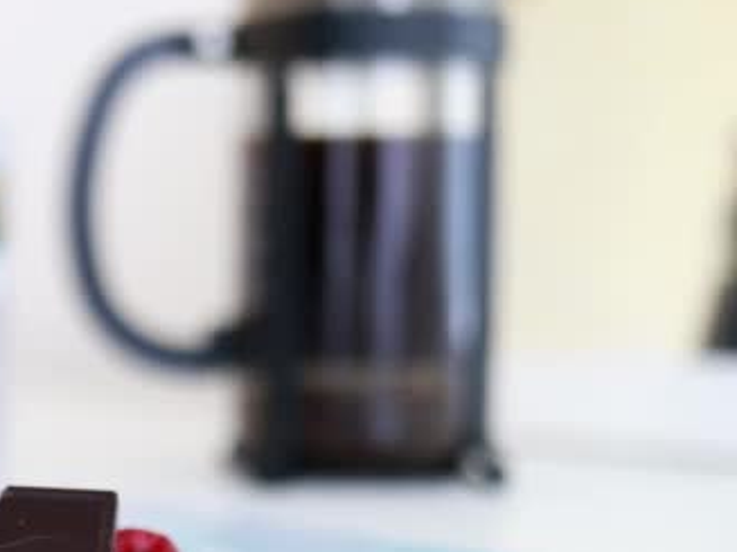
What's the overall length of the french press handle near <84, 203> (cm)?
Roughly 10.1 centimeters.
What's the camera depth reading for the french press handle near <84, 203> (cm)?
The depth is 92.8 centimeters.
